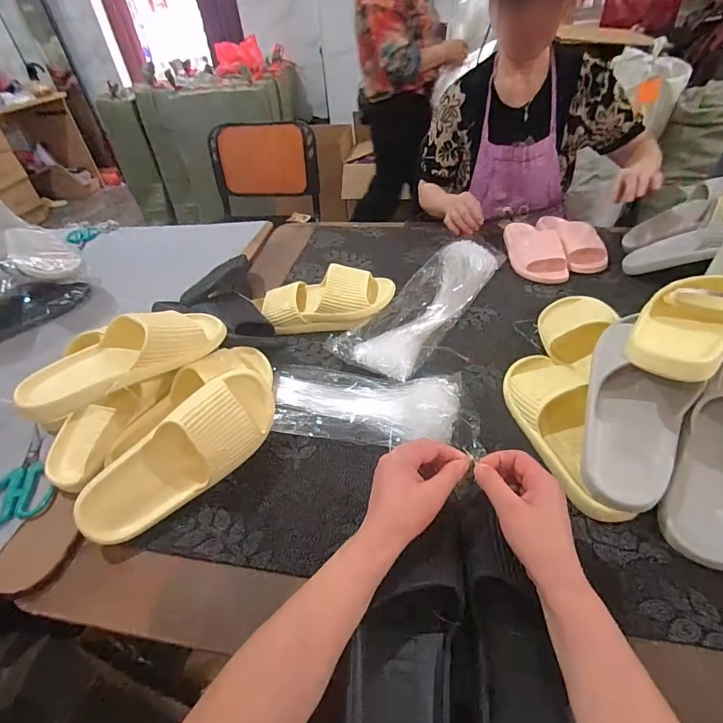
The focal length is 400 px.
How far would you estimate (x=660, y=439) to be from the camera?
0.445 metres

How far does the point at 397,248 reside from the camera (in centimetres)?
98.0

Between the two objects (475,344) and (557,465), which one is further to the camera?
(475,344)

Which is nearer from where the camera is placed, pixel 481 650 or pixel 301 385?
pixel 481 650

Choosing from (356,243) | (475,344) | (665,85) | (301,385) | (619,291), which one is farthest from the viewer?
(665,85)

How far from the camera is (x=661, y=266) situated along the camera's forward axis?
0.764 m

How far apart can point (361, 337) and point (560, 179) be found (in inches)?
30.78

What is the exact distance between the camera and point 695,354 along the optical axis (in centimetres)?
40.9

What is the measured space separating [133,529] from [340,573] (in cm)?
25.9

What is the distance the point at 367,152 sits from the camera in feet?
7.694

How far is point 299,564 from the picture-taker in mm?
433

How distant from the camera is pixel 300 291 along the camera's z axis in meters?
0.754

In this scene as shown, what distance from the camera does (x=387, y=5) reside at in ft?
4.461

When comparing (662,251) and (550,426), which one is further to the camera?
(662,251)

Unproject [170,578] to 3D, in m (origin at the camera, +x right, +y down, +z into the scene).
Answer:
(-0.208, 0.236, 0.438)

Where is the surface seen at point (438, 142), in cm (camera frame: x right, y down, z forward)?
(20.6, -58.7, 108.4)

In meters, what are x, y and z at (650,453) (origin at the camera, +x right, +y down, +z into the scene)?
(0.317, 0.101, 0.443)

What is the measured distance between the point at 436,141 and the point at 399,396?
32.92 inches

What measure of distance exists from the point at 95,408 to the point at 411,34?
5.011ft

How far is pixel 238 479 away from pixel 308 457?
0.300 feet

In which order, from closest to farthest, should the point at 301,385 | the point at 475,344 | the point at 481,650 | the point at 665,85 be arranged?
the point at 481,650 → the point at 301,385 → the point at 475,344 → the point at 665,85

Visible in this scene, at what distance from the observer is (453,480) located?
40.0 centimetres

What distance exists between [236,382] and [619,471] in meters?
0.458
